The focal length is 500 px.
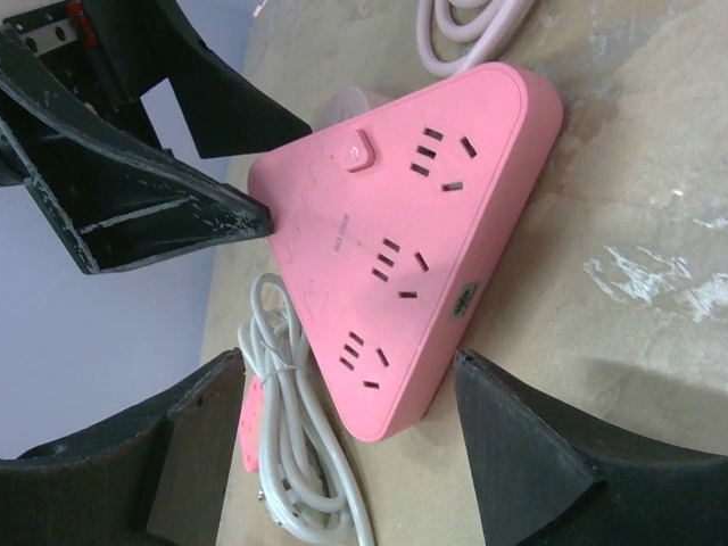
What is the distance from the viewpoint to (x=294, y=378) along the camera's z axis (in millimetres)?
304

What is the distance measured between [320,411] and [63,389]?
499 mm

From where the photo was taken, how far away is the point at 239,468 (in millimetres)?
438

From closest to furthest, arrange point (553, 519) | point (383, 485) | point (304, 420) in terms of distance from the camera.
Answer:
point (553, 519), point (383, 485), point (304, 420)

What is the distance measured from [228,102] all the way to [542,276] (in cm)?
20.4

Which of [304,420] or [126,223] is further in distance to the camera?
[304,420]

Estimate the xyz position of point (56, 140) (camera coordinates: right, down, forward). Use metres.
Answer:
(-0.120, -0.051, 0.189)

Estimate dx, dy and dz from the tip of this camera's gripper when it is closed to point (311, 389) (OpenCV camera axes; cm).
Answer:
(-2.8, 4.3, 15.2)

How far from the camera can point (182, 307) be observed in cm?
68.2

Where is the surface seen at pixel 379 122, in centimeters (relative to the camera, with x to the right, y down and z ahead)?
(0.5, -5.4, 18.0)

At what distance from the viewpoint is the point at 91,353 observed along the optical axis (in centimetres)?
63.4

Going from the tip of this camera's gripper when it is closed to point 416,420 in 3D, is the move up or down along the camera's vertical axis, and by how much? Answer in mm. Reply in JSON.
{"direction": "down", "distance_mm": 32}

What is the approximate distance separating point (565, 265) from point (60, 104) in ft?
0.623

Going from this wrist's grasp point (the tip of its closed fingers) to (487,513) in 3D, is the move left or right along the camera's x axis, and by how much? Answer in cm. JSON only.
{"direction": "right", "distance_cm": 3.3}

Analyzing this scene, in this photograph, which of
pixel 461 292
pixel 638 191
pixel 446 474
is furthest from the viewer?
pixel 446 474

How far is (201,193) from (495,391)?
5.82 inches

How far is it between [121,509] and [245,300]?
449mm

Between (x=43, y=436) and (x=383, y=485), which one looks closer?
(x=383, y=485)

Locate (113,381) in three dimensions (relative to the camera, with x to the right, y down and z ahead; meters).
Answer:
(-0.334, 0.144, 0.646)

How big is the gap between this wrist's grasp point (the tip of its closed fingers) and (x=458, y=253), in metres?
0.052

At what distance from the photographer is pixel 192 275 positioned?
68.8 centimetres

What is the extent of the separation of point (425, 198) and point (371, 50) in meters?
0.197

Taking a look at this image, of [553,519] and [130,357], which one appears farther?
[130,357]

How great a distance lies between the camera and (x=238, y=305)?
1.747 feet

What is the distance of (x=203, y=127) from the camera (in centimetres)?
29.3

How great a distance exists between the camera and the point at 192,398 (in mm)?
101

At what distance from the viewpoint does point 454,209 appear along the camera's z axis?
16.2 cm
